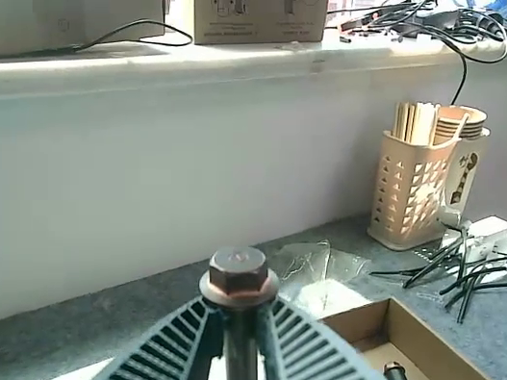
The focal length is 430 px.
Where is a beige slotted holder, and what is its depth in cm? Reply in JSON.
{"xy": [412, 177], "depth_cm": 57.8}
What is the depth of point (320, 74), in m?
0.562
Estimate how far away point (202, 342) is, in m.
0.109
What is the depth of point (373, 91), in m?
0.624
